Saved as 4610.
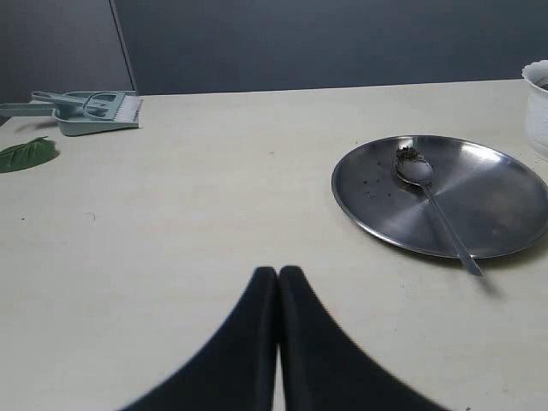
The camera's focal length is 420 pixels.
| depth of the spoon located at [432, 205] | 41 cm. |
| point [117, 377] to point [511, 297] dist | 29 cm. |
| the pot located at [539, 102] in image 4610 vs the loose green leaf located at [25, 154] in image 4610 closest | The pot. |
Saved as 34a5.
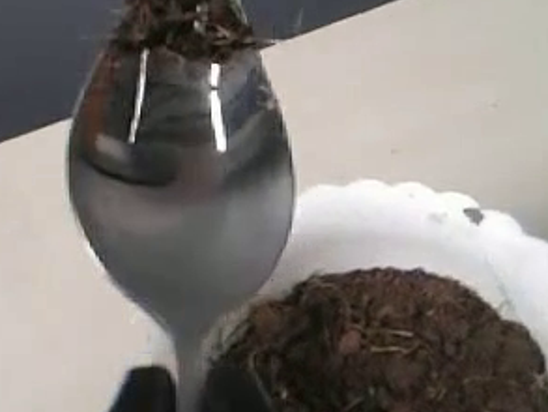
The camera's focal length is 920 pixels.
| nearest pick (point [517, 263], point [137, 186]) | Point [137, 186]. |
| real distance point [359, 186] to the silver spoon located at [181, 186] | 17 cm. |
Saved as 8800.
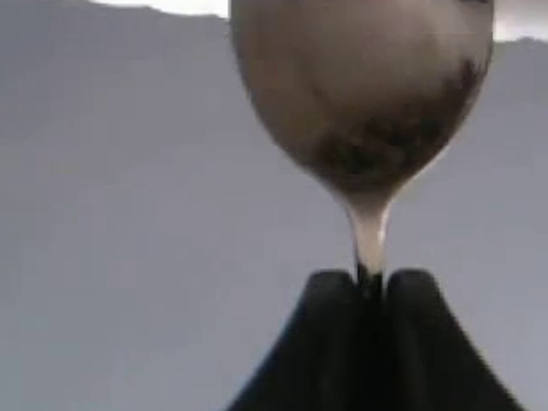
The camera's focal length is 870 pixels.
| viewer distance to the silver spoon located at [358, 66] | 10 cm. |
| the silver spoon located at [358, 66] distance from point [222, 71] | 55 cm. |
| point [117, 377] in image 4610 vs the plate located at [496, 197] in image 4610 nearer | Point [117, 377] in image 4610. |
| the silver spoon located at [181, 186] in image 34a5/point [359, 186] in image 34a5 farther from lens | Point [359, 186] in image 34a5. |
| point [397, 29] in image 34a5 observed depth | 44 cm. |
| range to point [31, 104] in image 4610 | 60 cm. |
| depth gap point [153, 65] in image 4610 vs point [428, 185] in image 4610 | 57 cm. |
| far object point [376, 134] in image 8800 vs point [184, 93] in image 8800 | Point [184, 93] in image 8800. |
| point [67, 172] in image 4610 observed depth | 51 cm. |
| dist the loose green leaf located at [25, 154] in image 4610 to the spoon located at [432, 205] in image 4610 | 48 cm. |
